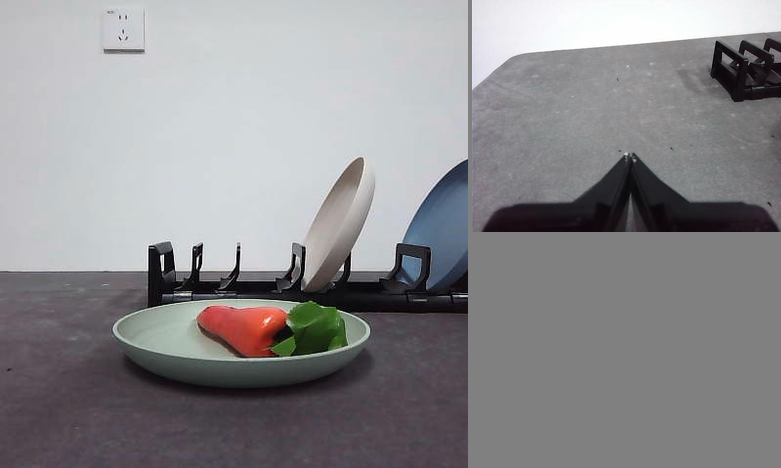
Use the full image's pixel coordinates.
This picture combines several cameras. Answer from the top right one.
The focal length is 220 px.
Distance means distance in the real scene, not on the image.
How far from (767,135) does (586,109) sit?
297 mm

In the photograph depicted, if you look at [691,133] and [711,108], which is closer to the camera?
[691,133]

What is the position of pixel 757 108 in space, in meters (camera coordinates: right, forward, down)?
(0.217, 0.375, -0.013)

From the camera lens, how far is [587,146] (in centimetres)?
32.2

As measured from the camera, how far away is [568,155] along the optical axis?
309 mm

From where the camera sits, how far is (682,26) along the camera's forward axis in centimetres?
74.0

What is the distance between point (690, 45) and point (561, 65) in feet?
1.30

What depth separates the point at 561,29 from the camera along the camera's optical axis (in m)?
0.71

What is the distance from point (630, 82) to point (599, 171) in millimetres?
264

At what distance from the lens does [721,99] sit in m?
0.41

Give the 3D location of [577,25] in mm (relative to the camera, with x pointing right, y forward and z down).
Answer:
(-168, 710, -293)

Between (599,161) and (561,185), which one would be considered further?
(599,161)

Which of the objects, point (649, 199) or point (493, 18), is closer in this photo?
point (649, 199)

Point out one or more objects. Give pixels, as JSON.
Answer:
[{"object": "plate rack", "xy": [747, 72]}]

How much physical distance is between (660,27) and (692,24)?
0.348ft

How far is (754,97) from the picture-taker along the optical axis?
397 mm

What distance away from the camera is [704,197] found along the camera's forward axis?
0.791 feet

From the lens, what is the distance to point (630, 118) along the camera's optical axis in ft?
1.23
